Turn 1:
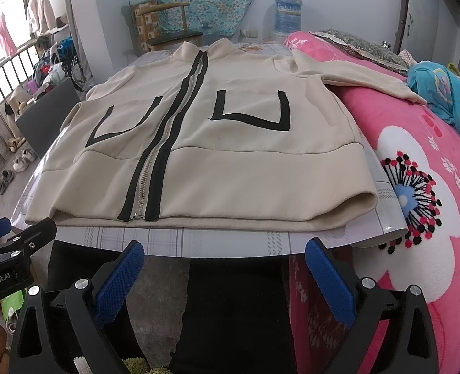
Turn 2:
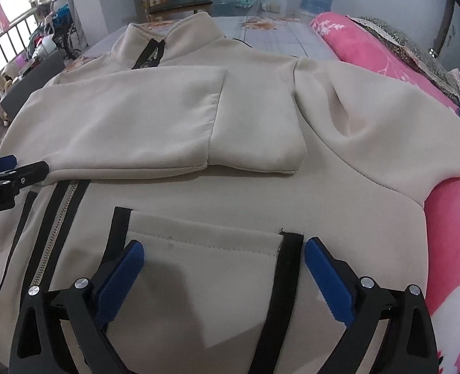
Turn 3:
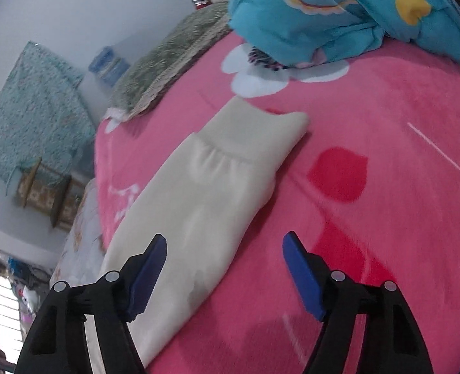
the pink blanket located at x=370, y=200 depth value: 114 millimeters
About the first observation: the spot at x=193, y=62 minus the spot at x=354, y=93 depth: 111 millimeters
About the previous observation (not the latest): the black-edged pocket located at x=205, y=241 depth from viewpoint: 115 millimeters
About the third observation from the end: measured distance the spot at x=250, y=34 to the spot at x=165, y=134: 2020 millimeters
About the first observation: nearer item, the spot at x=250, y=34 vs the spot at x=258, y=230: The spot at x=258, y=230
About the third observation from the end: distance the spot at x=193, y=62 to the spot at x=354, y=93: 384 millimeters
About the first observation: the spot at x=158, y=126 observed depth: 269 millimeters
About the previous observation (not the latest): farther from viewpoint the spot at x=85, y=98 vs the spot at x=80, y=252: The spot at x=85, y=98
